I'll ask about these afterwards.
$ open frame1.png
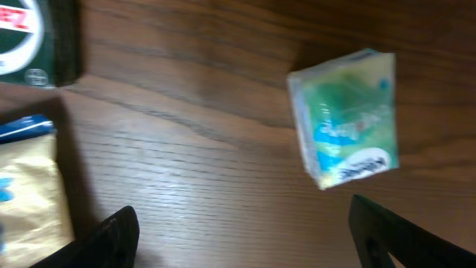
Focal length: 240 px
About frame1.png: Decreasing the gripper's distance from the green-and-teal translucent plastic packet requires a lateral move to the right.
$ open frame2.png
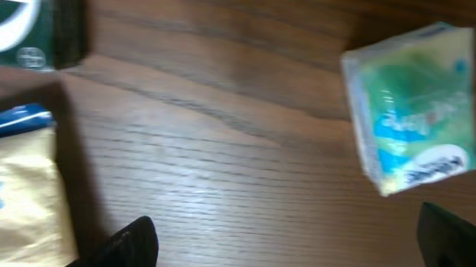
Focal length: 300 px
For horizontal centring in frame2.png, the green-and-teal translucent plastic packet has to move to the left.
